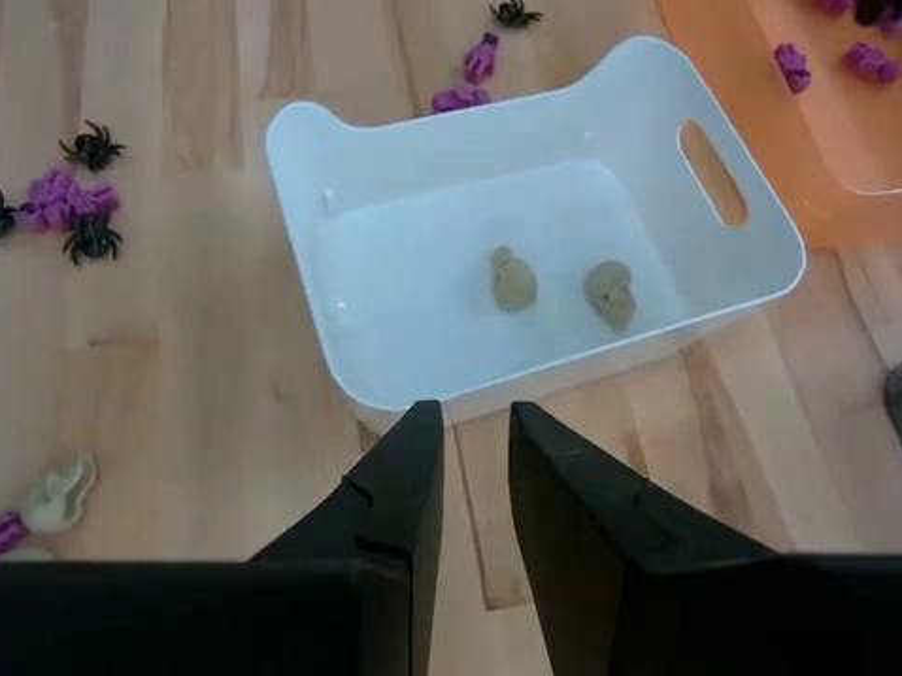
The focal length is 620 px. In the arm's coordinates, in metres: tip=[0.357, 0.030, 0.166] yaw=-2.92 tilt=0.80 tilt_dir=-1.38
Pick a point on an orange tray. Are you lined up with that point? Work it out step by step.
Orange tray: pixel (868, 153)
Going straight down, the gripper lands at: (442, 542)
Gap right in the picture ~ 0.263 m
Gap up in the picture ~ 0.227 m
Picture right, in the arm's axes = (cos(yaw), sin(yaw)) = (cos(-2.92), sin(-2.92)) = (-0.976, -0.220)
Picture up, in the arm's axes = (-sin(yaw), cos(yaw)) = (0.220, -0.976)
Move = gap right * picture right + gap up * picture up = 0.263 * (-0.976, -0.220) + 0.227 * (0.220, -0.976) = (-0.207, -0.279) m
New position = tip + move = (0.357, 0.030) + (-0.207, -0.279) = (0.150, -0.249) m
Distance to move = sqrt((-0.207)**2 + (-0.279)**2) = 0.347 m
Lined up (within 0.02 m)? 0.347 >= 0.02, so no
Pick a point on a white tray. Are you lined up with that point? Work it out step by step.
White tray: pixel (550, 174)
Going straight down, the gripper lands at: (442, 542)
Gap right in the picture ~ 0.061 m
Gap up in the picture ~ 0.192 m
Picture right, in the arm's axes = (cos(yaw), sin(yaw)) = (cos(-2.92), sin(-2.92)) = (-0.976, -0.220)
Picture up, in the arm's axes = (-sin(yaw), cos(yaw)) = (0.220, -0.976)
Move = gap right * picture right + gap up * picture up = 0.061 * (-0.976, -0.220) + 0.192 * (0.220, -0.976) = (-0.017, -0.201) m
New position = tip + move = (0.357, 0.030) + (-0.017, -0.201) = (0.340, -0.171) m
Distance to move = sqrt((-0.017)**2 + (-0.201)**2) = 0.202 m
Lined up (within 0.02 m)? 0.202 >= 0.02, so no
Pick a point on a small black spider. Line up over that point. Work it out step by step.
Small black spider: pixel (91, 153)
Going straight down, the gripper lands at: (442, 542)
Gap right in the picture ~ -0.185 m
Gap up in the picture ~ 0.191 m
Picture right, in the arm's axes = (cos(yaw), sin(yaw)) = (cos(-2.92), sin(-2.92)) = (-0.976, -0.220)
Picture up, in the arm's axes = (-sin(yaw), cos(yaw)) = (0.220, -0.976)
Move = gap right * picture right + gap up * picture up = -0.185 * (-0.976, -0.220) + 0.191 * (0.220, -0.976) = (0.223, -0.146) m
New position = tip + move = (0.357, 0.030) + (0.223, -0.146) = (0.580, -0.116) m
Distance to move = sqrt(0.223**2 + (-0.146)**2) = 0.267 m
Lined up already (within 0.02 m)? 0.267 >= 0.02, so no
